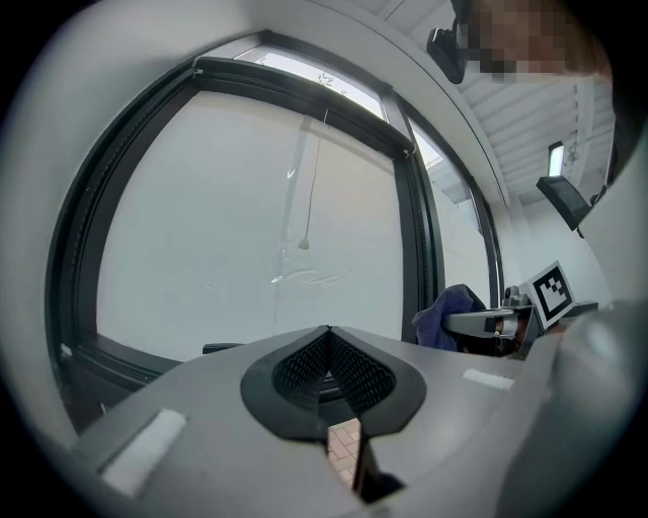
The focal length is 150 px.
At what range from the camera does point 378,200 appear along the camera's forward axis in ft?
1.570

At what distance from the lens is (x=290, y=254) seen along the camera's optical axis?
1.037 ft

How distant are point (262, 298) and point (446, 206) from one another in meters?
1.070

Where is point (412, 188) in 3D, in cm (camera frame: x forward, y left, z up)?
(48.0, -30.8, 24.3)

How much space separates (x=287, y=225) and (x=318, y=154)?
0.835 feet

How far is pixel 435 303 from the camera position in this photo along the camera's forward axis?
0.189 metres

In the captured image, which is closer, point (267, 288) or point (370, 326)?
point (267, 288)

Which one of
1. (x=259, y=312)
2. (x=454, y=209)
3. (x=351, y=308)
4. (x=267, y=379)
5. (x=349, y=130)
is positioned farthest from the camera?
(x=454, y=209)

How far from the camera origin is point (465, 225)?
921mm

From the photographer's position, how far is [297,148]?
37.4 centimetres

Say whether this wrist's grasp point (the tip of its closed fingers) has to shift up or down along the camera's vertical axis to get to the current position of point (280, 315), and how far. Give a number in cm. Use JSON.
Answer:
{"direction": "down", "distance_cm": 6.4}

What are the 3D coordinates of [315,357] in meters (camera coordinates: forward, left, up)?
(0.079, 0.006, -0.059)

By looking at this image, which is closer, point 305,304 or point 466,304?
point 466,304

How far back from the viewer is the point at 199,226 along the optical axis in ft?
0.796

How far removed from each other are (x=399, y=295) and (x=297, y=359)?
0.455 meters

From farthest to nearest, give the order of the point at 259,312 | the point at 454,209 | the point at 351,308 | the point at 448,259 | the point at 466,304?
the point at 454,209 → the point at 448,259 → the point at 351,308 → the point at 259,312 → the point at 466,304

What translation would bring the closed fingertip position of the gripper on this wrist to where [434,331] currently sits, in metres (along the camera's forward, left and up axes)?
(0.070, -0.148, -0.055)

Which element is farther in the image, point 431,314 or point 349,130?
point 349,130

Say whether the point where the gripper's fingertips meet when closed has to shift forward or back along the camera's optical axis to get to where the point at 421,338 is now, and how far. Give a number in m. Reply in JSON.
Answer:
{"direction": "forward", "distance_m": 0.078}

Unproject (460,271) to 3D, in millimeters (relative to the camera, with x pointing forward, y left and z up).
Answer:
(715, -770, -89)

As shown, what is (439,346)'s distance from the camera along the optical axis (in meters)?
0.174

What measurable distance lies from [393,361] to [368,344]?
18 mm

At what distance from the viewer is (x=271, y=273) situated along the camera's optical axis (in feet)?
0.960

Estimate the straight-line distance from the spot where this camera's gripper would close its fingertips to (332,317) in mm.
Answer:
240

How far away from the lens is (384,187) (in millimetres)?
511

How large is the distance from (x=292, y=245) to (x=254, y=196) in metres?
0.135

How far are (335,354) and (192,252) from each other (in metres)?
0.300
